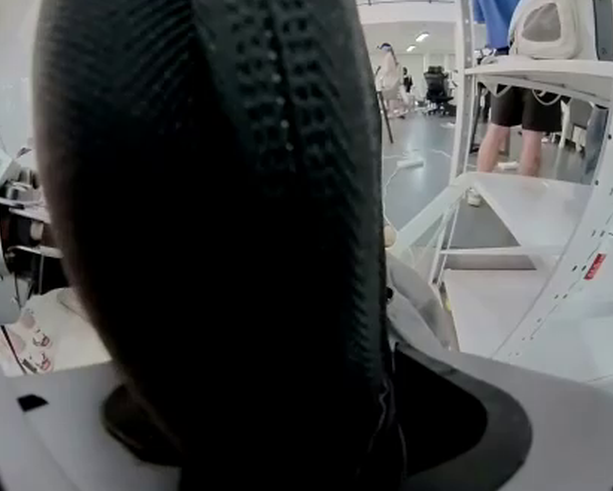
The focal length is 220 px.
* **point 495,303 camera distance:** 31.5 inches
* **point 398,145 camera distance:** 91.0 inches
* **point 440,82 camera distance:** 140.9 inches
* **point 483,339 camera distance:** 27.6 inches
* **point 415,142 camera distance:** 93.2 inches
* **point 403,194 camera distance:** 56.2 inches
